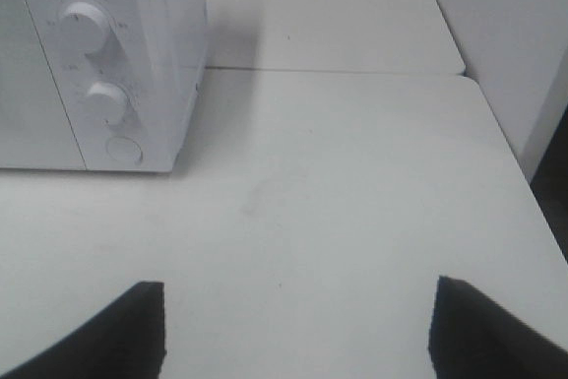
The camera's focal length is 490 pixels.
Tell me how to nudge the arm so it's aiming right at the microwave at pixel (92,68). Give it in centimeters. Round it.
Left 18 centimetres; up 1 centimetre.
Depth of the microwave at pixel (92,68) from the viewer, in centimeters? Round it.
45 centimetres.
